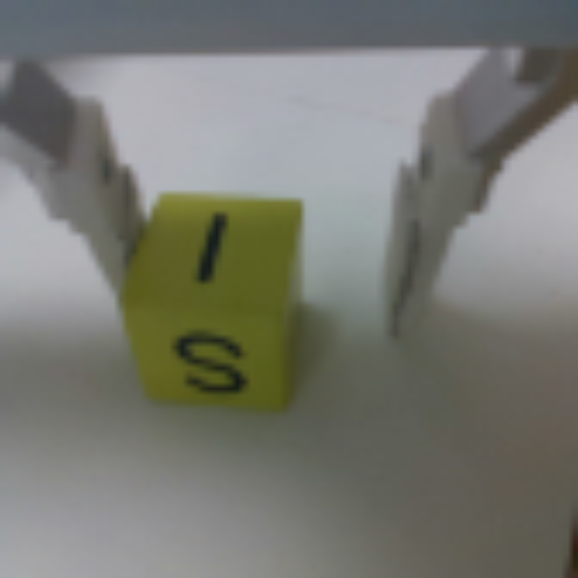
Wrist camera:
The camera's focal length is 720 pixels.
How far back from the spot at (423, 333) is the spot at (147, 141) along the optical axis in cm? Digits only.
4.9

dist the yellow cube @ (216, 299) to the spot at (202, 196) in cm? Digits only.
3.3

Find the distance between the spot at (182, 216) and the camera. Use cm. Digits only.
16.8

